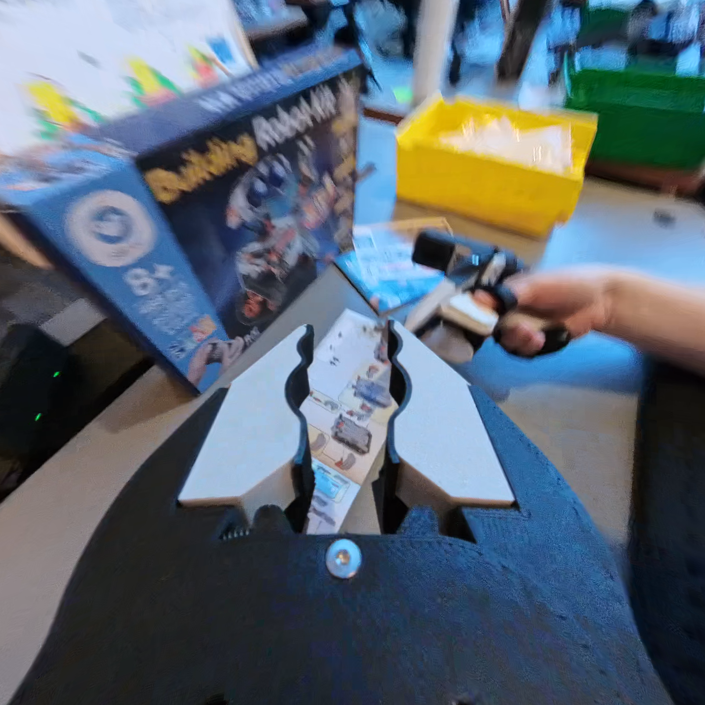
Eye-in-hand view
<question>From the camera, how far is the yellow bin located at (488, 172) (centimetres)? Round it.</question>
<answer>45 centimetres</answer>
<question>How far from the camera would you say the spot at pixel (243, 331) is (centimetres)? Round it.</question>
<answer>34 centimetres</answer>
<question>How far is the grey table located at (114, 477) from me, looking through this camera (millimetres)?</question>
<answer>284 millimetres</answer>
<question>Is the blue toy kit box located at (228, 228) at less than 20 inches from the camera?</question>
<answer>yes</answer>
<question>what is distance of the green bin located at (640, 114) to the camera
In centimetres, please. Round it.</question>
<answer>51 centimetres</answer>
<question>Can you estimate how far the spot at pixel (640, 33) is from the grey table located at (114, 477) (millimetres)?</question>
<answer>1321 millimetres</answer>
